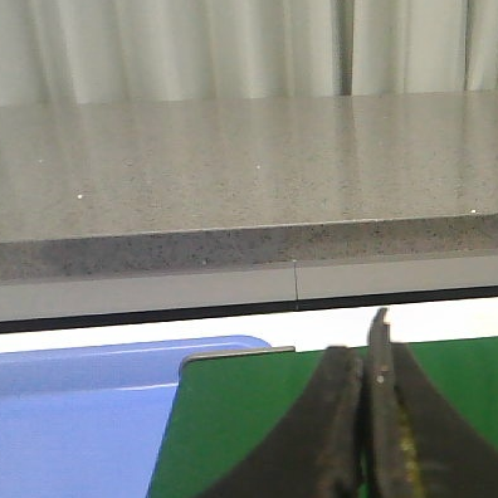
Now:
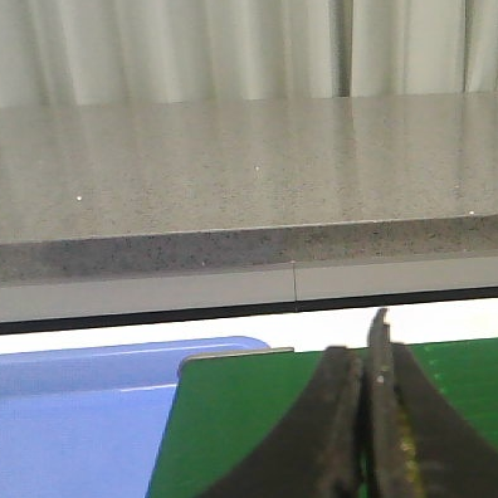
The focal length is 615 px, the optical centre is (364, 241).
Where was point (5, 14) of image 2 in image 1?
[6, 12]
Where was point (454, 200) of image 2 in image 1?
[456, 199]
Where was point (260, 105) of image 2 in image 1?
[261, 103]
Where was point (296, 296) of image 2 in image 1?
[297, 295]
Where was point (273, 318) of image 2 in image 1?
[274, 317]
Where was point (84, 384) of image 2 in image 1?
[85, 383]
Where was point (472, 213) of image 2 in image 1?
[473, 211]
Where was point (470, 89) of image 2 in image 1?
[472, 88]
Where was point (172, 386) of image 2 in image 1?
[173, 386]
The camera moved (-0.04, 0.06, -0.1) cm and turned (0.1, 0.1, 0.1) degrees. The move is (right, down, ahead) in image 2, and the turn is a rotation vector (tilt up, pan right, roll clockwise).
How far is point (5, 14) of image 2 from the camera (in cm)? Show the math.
Match in image 1: (6, 12)
Lens distortion: small
Without the rotation = (6, 12) rotated by (-0.1, -0.1, -0.1) degrees = (4, 14)
Disparity in x = 4 - 5 = -1 px, too small to triangulate
Estimated depth ≈ 102.9 cm
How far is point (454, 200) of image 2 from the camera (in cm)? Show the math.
Match in image 1: (456, 199)
Lens distortion: small
Without the rotation = (456, 199) rotated by (-0.1, -0.1, -0.1) degrees = (455, 200)
Disparity in x = 455 - 454 = 1 px, too small to triangulate
Estimated depth ≈ 63.3 cm
